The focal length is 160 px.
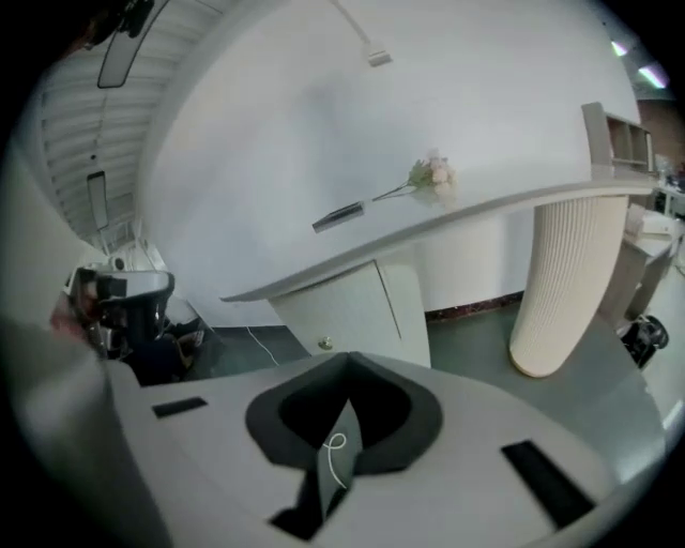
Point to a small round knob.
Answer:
(325, 343)

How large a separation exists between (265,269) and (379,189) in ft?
2.805

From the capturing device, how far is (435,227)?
0.496 feet

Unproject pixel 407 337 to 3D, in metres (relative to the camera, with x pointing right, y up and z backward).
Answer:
(0.158, -0.169, -0.388)

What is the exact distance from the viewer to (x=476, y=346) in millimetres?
688

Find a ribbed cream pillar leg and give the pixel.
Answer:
(562, 284)

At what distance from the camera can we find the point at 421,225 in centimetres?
15.1

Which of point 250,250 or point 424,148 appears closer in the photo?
point 424,148

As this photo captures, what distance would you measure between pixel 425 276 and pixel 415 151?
57.8 centimetres

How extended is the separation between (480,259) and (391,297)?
666mm

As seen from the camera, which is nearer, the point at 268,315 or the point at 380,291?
the point at 380,291

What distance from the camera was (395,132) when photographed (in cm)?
49.9

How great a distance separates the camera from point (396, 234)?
156 millimetres

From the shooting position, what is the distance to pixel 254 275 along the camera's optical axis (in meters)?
1.092

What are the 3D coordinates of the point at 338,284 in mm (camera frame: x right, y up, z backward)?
(-14, -21, -295)

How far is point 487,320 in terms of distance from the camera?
0.735m

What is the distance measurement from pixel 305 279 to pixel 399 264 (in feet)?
0.661

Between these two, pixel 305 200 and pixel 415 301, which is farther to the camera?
pixel 305 200

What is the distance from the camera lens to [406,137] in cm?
50.1
